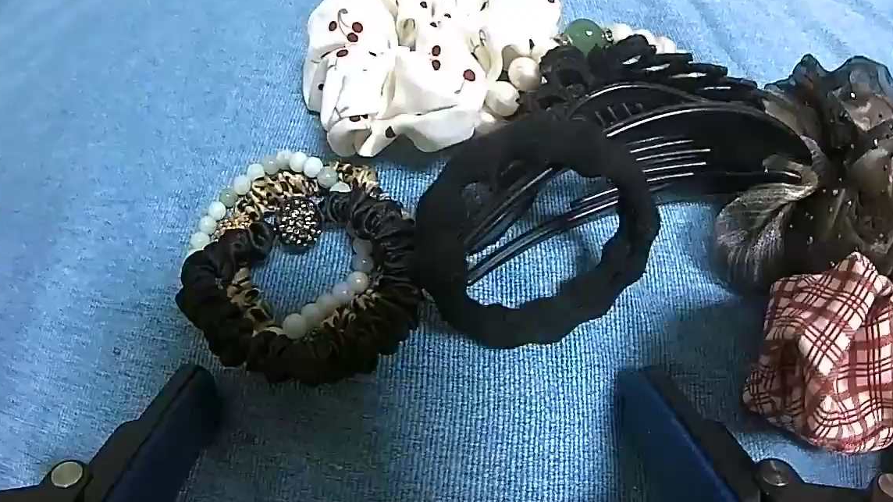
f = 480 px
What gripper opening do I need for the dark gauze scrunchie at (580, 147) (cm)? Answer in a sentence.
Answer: The real-world width of the dark gauze scrunchie at (580, 147) is close to 5.2cm.
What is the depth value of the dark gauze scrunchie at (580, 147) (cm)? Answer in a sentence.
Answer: The z-distance from the camera to the dark gauze scrunchie at (580, 147) is 9.2cm.
